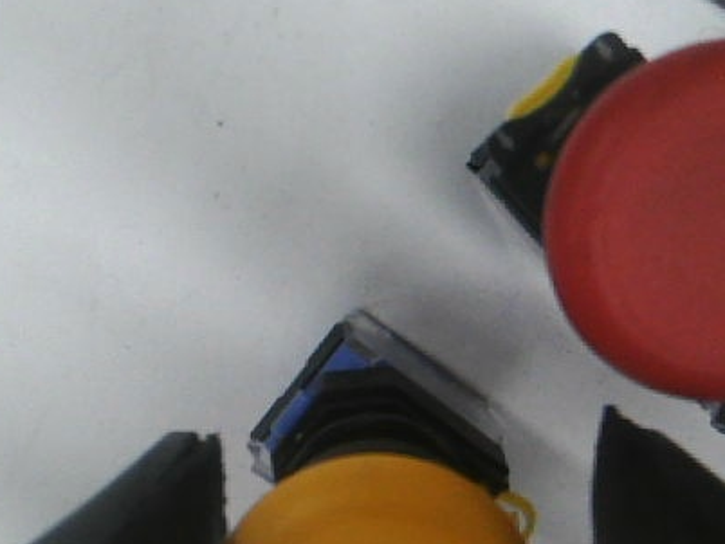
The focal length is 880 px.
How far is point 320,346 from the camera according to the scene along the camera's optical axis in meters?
0.161

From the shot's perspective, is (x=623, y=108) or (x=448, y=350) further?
(x=448, y=350)

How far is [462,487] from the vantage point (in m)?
0.100

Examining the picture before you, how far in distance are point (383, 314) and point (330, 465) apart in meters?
0.070

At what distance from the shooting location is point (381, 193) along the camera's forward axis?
0.545 ft

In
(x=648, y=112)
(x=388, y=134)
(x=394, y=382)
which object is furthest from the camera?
(x=388, y=134)

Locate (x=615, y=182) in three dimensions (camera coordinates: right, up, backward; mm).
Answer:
(26, 9, -90)

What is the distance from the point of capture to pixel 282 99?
0.537 feet

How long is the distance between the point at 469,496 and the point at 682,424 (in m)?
0.090

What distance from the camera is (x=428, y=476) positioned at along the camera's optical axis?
0.100 meters

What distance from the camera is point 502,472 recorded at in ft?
0.459

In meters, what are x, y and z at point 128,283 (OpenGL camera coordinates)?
(-0.044, -0.002, -0.169)

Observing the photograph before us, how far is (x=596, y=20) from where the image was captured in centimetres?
16.0

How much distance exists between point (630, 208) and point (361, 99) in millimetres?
82

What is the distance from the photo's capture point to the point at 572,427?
17.3 cm

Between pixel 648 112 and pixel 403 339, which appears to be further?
pixel 403 339

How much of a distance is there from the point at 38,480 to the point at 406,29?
11.1cm

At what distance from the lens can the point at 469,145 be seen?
16.4 cm

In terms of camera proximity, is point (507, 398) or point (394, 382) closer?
point (394, 382)

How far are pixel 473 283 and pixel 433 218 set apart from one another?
0.015 metres

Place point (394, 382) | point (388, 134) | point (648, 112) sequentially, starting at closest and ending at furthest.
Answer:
point (648, 112), point (394, 382), point (388, 134)

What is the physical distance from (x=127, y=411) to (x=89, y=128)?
0.054m

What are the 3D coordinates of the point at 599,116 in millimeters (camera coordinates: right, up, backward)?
(25, 16, -91)
